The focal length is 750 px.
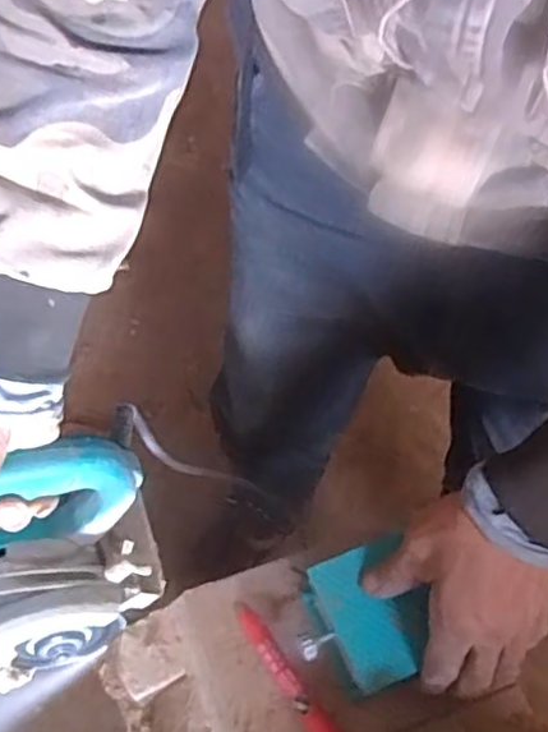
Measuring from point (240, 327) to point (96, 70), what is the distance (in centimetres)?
35.2

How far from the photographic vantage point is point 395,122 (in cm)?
40.7

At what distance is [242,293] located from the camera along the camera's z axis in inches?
26.73

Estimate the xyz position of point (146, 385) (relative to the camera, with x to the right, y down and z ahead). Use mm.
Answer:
(-231, 40, 1379)

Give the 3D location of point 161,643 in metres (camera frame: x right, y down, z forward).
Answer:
(-0.082, 0.201, 0.525)

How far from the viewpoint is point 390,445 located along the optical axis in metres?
1.345

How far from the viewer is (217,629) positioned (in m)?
0.516

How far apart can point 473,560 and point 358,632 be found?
0.350 feet

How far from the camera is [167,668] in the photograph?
0.518m

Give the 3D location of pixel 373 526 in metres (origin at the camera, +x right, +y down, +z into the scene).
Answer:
(0.175, 0.284, 1.290)

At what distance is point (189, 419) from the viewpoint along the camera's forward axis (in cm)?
140.5

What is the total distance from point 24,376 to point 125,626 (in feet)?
0.697

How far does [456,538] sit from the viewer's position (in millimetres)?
415

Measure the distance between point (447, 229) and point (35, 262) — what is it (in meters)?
0.244

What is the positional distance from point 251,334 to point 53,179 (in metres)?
0.336

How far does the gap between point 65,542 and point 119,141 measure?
267 mm

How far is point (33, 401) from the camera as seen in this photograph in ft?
1.409

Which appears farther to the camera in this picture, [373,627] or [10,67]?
[373,627]

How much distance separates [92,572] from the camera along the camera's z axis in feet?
1.630

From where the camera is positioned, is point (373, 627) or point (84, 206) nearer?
point (84, 206)
